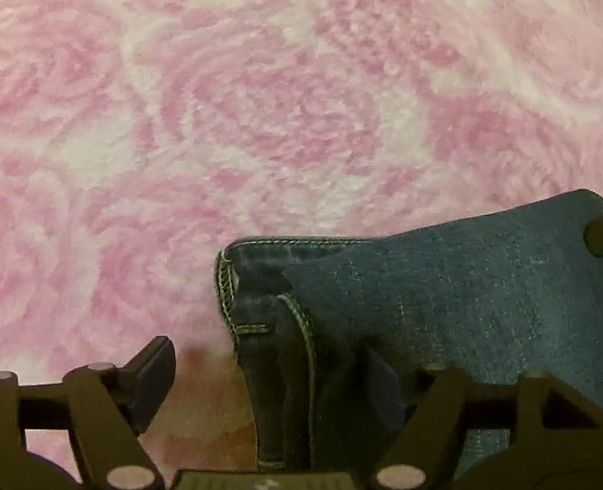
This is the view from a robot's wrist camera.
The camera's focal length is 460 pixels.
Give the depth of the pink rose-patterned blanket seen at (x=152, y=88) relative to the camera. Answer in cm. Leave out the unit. 22
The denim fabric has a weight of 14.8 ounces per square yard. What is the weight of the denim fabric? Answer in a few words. 14.8 ounces per square yard
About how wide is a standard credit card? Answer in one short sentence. A standard credit card is about 85.6 mm wide along its longer side.
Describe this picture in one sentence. A dark gripper reaches in from the bottom edge towards a piece of folded blue denim with pale stitching, which lies on a pink and white patterned fabric.
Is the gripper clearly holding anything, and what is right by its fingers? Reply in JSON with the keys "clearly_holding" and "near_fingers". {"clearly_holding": false, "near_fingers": "folded blue denim"}
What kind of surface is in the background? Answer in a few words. Pink and white patterned fabric
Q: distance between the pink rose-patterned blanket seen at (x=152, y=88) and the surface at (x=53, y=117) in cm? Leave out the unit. 5
